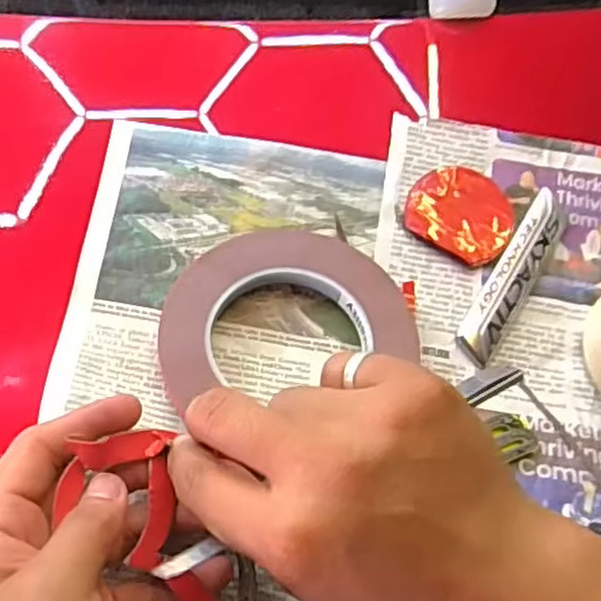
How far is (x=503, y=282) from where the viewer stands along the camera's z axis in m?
0.388

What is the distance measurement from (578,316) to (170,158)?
0.235 m

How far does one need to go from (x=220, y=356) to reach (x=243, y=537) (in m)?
0.139

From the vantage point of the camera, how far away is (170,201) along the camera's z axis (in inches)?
15.01

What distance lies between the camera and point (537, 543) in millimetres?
239

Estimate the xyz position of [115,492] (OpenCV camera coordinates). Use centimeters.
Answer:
(-7.4, 7.7, 26.1)

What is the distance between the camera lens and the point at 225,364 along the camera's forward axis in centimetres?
34.5

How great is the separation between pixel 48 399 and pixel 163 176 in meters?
0.143

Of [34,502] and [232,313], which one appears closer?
[34,502]

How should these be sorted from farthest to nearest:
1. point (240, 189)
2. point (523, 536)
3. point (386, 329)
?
1. point (240, 189)
2. point (386, 329)
3. point (523, 536)

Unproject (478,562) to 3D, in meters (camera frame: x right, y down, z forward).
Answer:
(0.059, 0.088, 0.231)

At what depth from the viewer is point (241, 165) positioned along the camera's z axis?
1.299 feet

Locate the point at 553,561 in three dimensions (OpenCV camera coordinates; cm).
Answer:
(8.4, 8.9, 23.7)

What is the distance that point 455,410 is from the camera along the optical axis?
0.788 feet

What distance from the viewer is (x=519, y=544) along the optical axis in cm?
23.8

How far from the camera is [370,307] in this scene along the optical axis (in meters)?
0.357

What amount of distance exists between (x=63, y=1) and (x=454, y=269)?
0.930 ft

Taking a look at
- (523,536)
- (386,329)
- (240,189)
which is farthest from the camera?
(240,189)

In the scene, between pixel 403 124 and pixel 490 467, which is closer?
pixel 490 467

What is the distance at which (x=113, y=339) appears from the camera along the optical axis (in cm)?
34.2

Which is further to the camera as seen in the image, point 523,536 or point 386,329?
point 386,329

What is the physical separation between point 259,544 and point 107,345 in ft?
0.528

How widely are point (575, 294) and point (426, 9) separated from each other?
0.656ft
